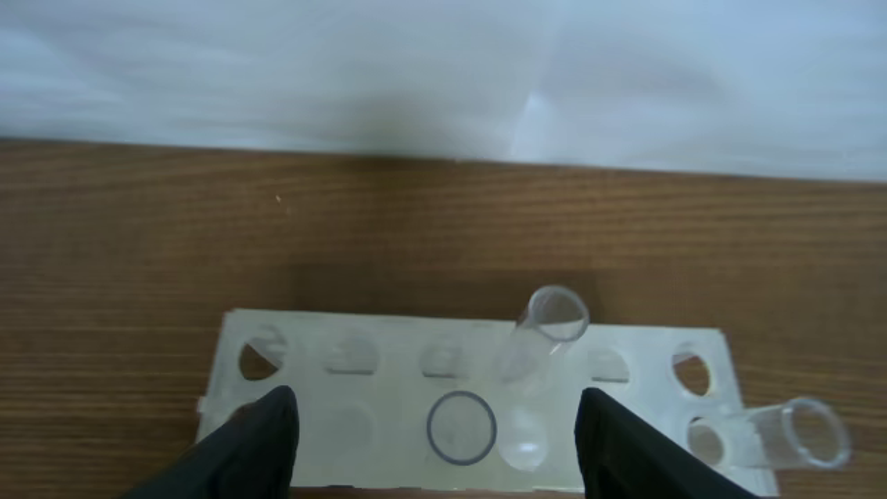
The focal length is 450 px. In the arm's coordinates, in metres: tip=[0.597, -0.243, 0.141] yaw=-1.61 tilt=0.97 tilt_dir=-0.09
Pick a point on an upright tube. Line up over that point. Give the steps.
Upright tube: pixel (460, 429)
Going straight down, the gripper lands at: (423, 443)
Error right in the image ≈ 0.013 m
Error up in the image ≈ 0.006 m
Image right, in the arm's axes = (cos(yaw), sin(yaw)) = (cos(-1.61), sin(-1.61)) = (-0.039, -0.999)
Image up, in the arm's axes = (-sin(yaw), cos(yaw)) = (0.999, -0.039)
Move = error right × image right + error up × image up = 0.013 × (-0.039, -0.999) + 0.006 × (0.999, -0.039) = (0.005, -0.013) m
Target = tip + move = (0.597, -0.243) + (0.005, -0.013) = (0.602, -0.256) m
Distance to move = √(0.005² + (-0.013)²) = 0.014 m
Lined up before the move (within 0.02 m)? 0.014 < 0.02, so yes
